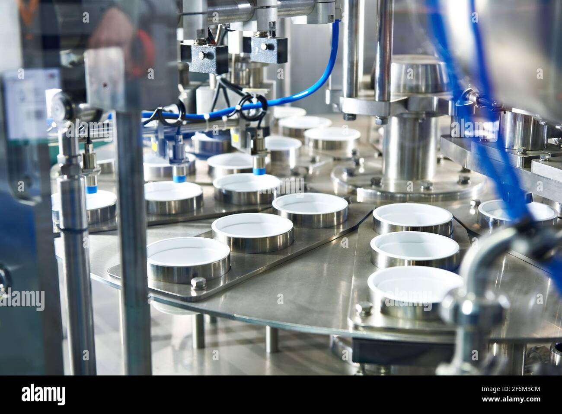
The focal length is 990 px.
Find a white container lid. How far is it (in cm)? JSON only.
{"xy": [414, 283], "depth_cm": 100.1}
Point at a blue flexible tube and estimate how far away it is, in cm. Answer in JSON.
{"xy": [275, 101], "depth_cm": 124.8}
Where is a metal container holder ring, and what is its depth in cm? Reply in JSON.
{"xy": [254, 232], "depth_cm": 115.9}
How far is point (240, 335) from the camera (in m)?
1.60
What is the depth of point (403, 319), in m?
0.94
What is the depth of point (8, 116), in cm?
90.8
